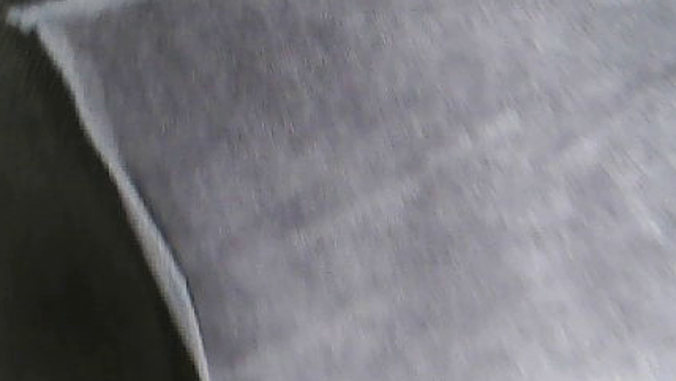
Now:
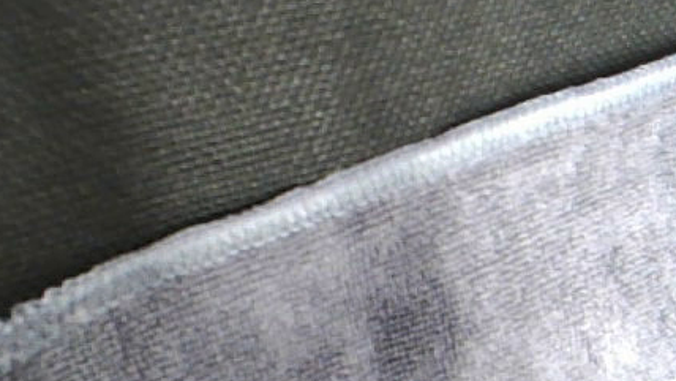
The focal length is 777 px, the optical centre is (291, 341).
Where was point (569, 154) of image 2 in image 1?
out of view
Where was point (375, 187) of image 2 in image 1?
out of view
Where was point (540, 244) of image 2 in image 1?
out of view
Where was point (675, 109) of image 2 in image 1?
out of view
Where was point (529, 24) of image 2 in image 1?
out of view
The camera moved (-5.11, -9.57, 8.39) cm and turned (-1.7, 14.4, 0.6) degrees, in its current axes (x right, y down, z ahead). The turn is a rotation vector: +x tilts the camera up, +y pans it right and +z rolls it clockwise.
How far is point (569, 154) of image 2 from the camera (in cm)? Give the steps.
In image 1: out of view, so can't triangulate
Depth by eye: about 14.5 cm
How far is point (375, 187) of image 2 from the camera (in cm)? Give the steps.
In image 1: out of view, so can't triangulate
Depth by eye: about 12.9 cm
